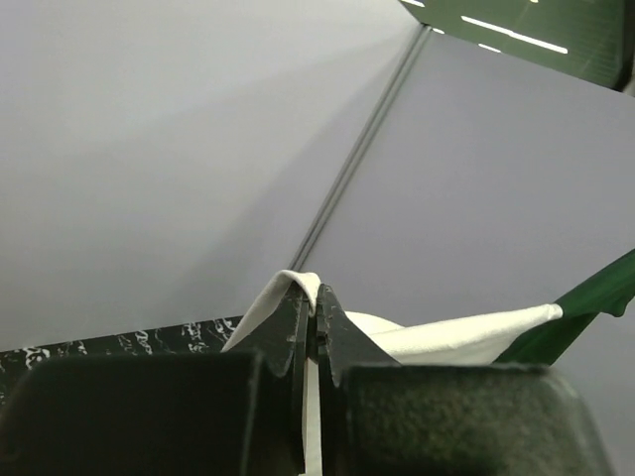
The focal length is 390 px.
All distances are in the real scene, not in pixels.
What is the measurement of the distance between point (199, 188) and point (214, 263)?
23.1 centimetres

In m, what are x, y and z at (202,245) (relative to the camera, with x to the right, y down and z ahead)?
(-0.272, 0.009, 0.904)

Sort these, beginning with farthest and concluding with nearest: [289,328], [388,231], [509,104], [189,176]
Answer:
[388,231], [509,104], [189,176], [289,328]

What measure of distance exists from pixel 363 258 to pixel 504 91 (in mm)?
529

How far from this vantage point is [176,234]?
0.83 metres

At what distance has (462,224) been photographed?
3.042 ft

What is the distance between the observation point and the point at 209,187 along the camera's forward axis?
2.688 feet

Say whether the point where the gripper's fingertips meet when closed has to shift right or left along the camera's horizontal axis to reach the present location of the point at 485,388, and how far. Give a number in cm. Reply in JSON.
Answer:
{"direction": "right", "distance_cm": 1.6}

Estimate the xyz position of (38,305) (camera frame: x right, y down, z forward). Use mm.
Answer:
(-525, 120, 714)

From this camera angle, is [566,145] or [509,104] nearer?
[566,145]

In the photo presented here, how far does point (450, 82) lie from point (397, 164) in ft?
0.76

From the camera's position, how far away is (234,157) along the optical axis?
32.03 inches

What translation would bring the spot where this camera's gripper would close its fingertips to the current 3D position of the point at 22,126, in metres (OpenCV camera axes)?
(-0.414, -0.181, 0.386)

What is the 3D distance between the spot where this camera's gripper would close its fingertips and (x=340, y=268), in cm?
96.6

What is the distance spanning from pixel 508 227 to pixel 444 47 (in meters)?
0.47

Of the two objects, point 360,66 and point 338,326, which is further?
point 360,66

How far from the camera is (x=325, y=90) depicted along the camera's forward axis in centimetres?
87.4

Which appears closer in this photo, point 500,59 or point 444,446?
point 444,446

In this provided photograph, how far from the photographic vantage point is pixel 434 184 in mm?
965

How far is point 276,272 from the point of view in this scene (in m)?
1.17

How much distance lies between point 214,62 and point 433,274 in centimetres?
67.6

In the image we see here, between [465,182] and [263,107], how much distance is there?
0.50m

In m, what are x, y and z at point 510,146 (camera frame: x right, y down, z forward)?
(0.432, -0.216, 0.868)

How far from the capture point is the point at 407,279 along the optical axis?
1.00 metres

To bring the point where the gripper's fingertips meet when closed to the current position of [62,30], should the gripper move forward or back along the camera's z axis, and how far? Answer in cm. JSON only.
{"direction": "forward", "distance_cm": 35.3}

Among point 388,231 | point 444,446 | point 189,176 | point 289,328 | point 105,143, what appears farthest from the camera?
point 388,231

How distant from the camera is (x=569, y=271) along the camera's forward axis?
2.638ft
